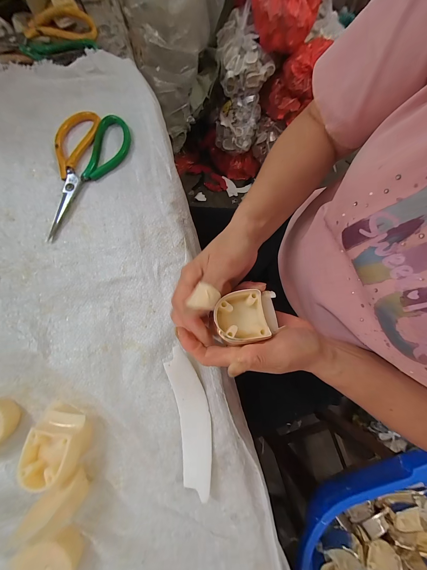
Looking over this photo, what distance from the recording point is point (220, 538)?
22.3cm

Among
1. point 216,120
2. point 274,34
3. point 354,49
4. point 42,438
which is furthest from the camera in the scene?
point 216,120

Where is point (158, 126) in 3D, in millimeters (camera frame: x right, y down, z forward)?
(-81, -235, 319)

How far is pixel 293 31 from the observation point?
72.9 cm

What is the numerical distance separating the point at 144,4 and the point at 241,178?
0.647 meters

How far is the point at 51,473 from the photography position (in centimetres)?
20.2

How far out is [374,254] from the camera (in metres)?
0.191

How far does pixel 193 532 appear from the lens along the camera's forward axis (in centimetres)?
22.3

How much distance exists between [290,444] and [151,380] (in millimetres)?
680

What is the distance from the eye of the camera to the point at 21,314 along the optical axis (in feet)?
0.877

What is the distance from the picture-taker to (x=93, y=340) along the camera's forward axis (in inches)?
10.25

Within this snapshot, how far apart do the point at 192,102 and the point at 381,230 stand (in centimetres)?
96.5

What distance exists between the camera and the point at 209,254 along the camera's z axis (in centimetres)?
19.6

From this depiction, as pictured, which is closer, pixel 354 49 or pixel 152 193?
pixel 354 49

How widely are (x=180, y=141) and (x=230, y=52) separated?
1.137 feet

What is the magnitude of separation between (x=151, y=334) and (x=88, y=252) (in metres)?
0.138

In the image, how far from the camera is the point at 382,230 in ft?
0.597

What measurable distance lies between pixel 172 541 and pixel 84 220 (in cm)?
38.1

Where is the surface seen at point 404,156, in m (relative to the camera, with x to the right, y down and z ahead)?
(0.143, -0.096, 0.162)

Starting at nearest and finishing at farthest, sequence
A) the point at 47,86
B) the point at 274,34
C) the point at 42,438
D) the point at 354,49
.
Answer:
the point at 354,49 < the point at 42,438 < the point at 47,86 < the point at 274,34

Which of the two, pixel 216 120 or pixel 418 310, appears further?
pixel 216 120

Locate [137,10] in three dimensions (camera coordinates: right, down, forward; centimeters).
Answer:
(-21.4, -77.5, 60.9)

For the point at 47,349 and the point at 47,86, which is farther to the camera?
the point at 47,86
